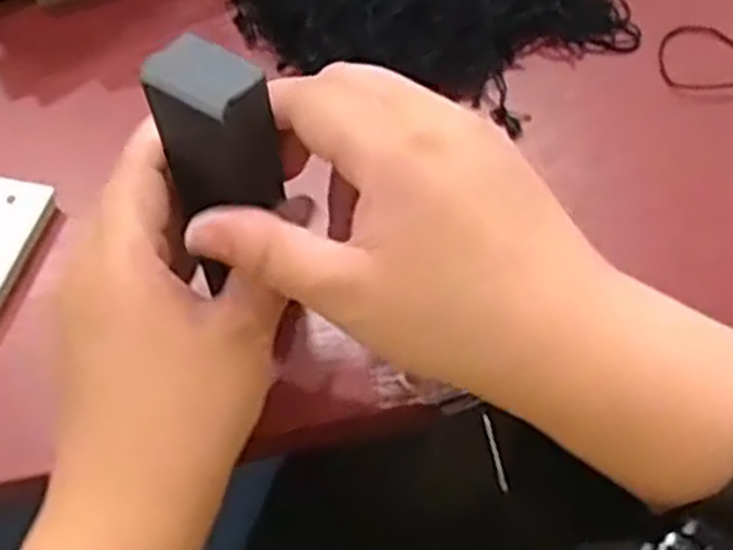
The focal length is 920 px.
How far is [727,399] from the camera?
258 mm

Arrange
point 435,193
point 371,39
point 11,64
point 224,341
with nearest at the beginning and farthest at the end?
point 435,193 → point 224,341 → point 371,39 → point 11,64

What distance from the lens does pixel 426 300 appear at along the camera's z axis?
260 millimetres

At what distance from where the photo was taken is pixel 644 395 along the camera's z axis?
0.262 m

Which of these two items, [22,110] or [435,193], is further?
[22,110]

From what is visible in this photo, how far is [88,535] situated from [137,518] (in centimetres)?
1.4

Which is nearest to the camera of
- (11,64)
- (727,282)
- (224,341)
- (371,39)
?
(224,341)

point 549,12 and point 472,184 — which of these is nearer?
point 472,184

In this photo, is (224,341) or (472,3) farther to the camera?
(472,3)

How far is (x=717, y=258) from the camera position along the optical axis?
2.142 ft

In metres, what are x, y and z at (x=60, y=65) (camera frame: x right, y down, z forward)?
(-0.154, -0.106, 0.459)

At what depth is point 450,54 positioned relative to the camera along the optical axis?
1.395 feet

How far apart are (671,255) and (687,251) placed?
13 millimetres

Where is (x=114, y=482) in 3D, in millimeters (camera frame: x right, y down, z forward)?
(-74, 61, 277)

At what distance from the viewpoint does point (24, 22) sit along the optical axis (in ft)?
1.569

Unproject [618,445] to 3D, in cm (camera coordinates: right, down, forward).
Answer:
(7.2, 4.9, 26.8)

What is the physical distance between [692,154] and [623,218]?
0.076 m

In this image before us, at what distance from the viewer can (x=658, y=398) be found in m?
0.262

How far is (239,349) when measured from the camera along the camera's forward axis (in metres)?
0.294

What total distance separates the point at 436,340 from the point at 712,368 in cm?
7.8

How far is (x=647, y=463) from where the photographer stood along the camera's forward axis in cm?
26.7

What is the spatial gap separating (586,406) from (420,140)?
0.090m

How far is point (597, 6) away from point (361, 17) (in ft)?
0.422
